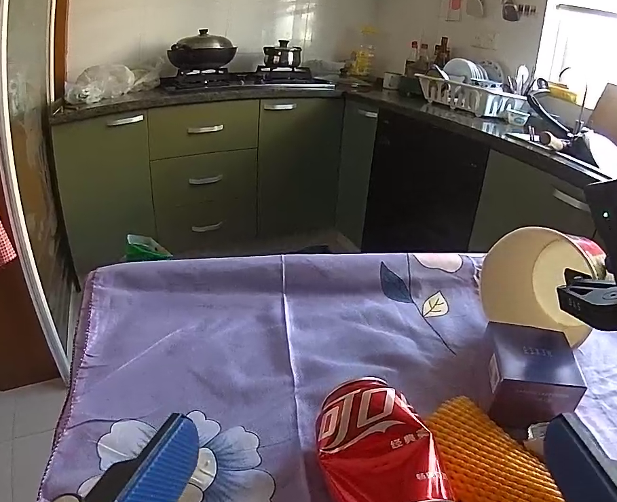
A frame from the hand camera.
> closest to cam between the point at (582, 217) and the point at (612, 240)?
The point at (612, 240).
> Say which is nearer to the lens: the dented red drink can at (384, 469) or the point at (302, 238).
The dented red drink can at (384, 469).
> So how far is the point at (506, 150) from the purple flowered tabletop at (238, 333)? Spell it out.
Ninety-eight centimetres.
